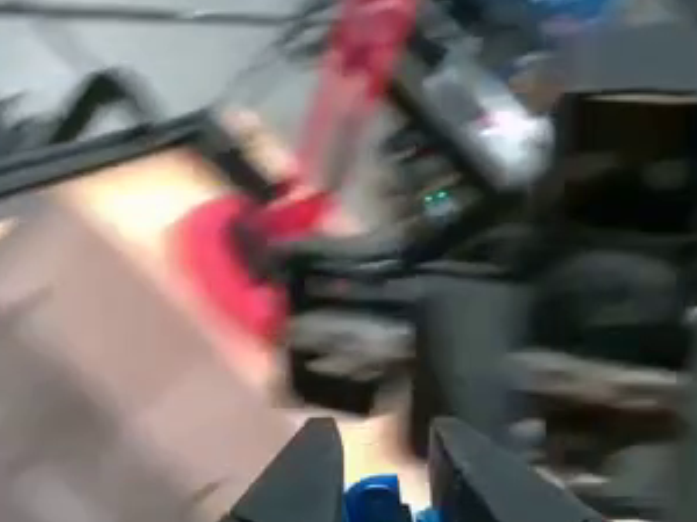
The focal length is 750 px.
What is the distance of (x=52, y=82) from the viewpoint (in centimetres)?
237.4

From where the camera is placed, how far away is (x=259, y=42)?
4.114 metres

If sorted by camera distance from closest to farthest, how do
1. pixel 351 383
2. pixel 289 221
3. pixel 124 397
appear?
1. pixel 351 383
2. pixel 124 397
3. pixel 289 221

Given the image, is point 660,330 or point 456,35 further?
point 456,35

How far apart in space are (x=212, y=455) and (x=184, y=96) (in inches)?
107.17

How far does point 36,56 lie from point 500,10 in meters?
1.783

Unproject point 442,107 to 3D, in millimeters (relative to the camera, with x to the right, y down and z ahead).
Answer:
(120, -197, 996)

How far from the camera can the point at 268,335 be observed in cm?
56.8

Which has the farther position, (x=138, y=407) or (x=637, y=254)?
(x=138, y=407)

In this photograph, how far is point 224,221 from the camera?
1.947 ft

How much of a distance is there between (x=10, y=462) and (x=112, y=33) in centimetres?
285.1

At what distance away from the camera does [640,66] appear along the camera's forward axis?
0.633 ft

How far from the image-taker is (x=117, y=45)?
286.8 cm

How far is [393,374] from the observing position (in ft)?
0.745

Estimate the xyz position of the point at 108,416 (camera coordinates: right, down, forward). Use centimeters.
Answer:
(-13.3, 8.6, 40.4)

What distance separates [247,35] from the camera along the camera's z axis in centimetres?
407.4

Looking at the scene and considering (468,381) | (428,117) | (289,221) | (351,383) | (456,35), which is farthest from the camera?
(456,35)

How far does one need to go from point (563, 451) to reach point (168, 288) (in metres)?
0.381

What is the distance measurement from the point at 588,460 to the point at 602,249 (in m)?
0.056

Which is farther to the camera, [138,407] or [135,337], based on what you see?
[135,337]

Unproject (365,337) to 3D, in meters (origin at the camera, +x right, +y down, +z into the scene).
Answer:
(0.005, 0.022, 0.215)

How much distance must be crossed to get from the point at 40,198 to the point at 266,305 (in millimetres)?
176

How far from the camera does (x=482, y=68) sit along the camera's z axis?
1.197 metres
